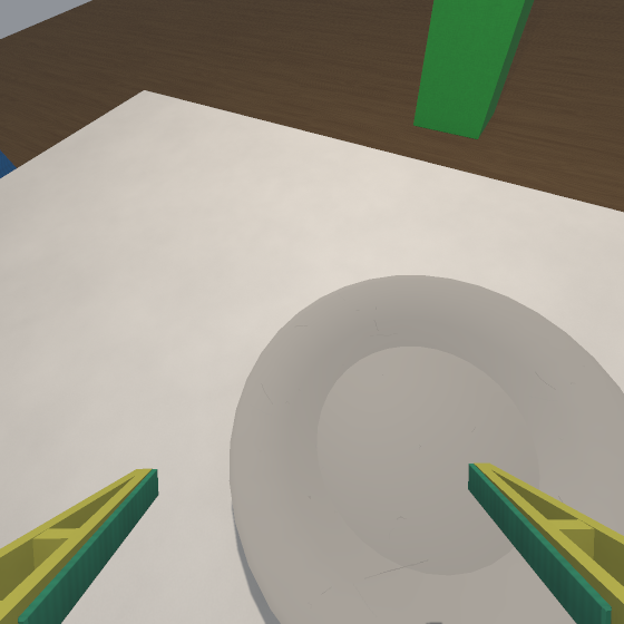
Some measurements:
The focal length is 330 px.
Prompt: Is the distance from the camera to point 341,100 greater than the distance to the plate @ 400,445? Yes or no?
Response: yes

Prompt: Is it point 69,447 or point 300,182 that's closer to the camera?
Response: point 69,447

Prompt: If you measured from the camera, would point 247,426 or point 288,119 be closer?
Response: point 247,426

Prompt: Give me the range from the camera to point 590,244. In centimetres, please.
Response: 24.1 cm

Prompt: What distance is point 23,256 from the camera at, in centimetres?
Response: 28.7 cm

